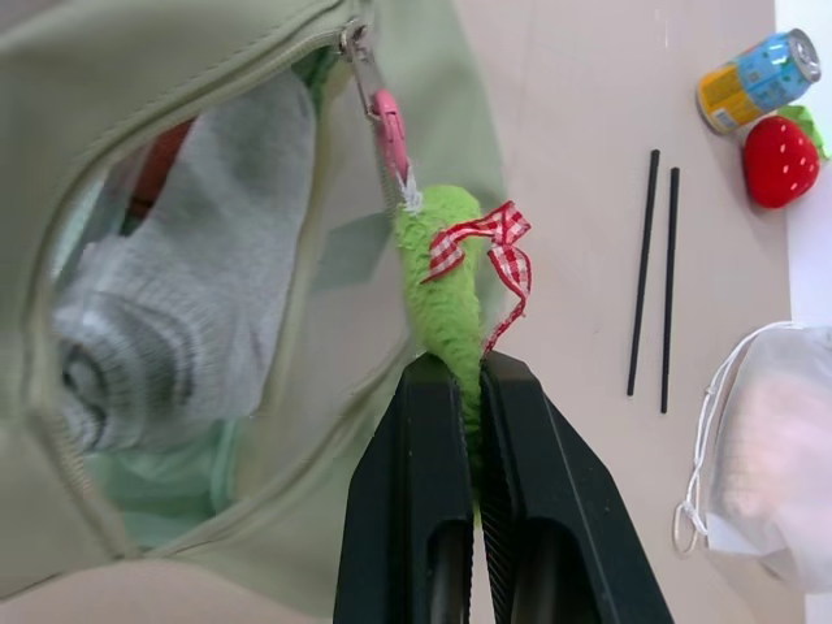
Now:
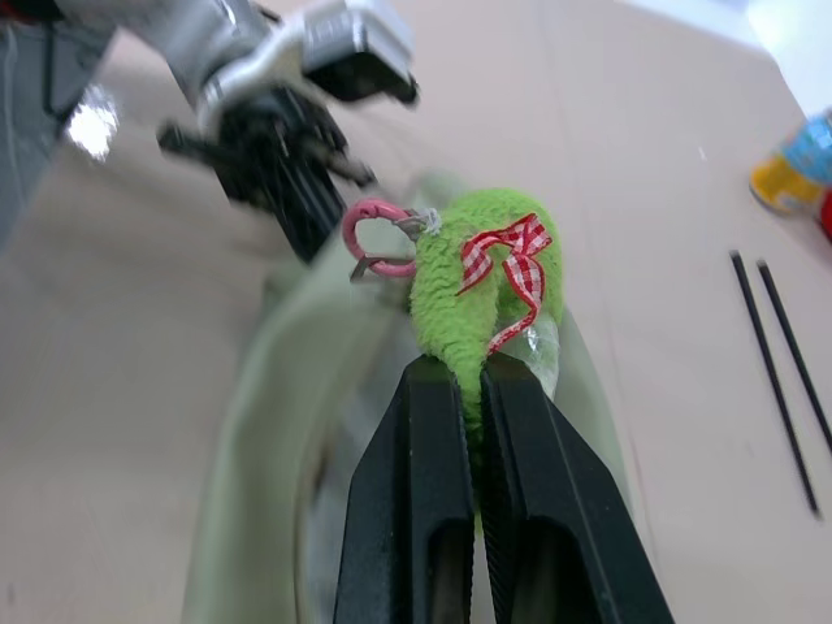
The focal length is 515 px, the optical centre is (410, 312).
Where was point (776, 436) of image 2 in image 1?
[624, 321]
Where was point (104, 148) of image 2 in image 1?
out of view
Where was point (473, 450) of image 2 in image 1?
on the gripper
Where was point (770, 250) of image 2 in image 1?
[688, 159]
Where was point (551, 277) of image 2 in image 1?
moved
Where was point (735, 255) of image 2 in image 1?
[655, 151]
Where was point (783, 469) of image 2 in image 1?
[618, 349]
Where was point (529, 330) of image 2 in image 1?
moved
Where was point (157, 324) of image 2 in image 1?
out of view
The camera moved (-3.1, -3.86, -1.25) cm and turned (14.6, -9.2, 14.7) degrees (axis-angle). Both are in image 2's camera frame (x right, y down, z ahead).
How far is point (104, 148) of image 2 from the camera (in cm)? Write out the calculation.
Same point in image 1: out of view, so can't triangulate
Depth by eye: about 32.8 cm
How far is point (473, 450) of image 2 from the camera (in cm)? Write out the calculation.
Same point in image 1: it moves with the camera, so can't triangulate
Depth by eye: about 7.9 cm
